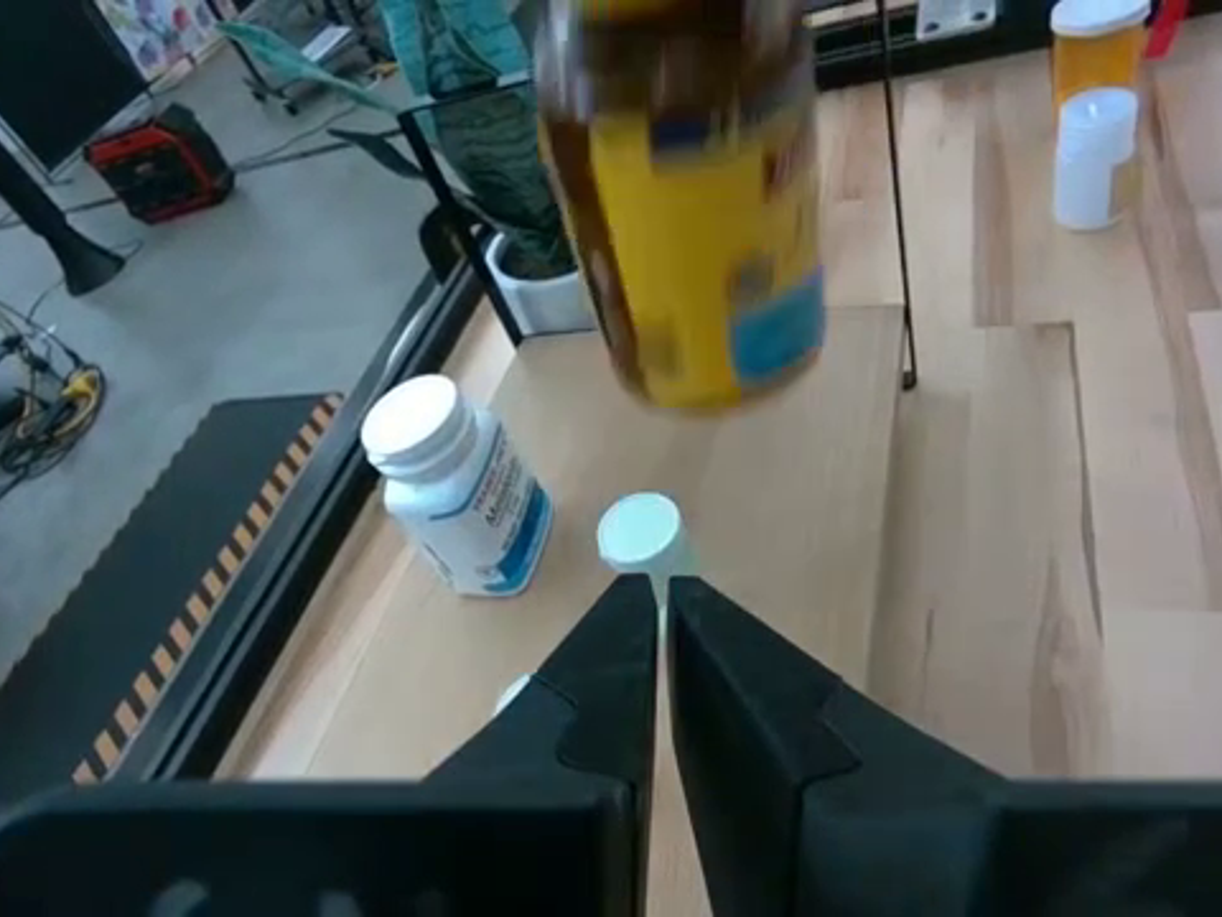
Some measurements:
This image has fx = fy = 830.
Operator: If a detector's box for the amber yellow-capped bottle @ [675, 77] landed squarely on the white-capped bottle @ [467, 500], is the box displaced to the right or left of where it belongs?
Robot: left
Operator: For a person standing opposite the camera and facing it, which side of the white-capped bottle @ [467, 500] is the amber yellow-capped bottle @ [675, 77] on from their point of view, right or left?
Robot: left
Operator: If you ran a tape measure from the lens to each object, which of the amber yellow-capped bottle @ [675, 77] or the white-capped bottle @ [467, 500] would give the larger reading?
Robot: the white-capped bottle
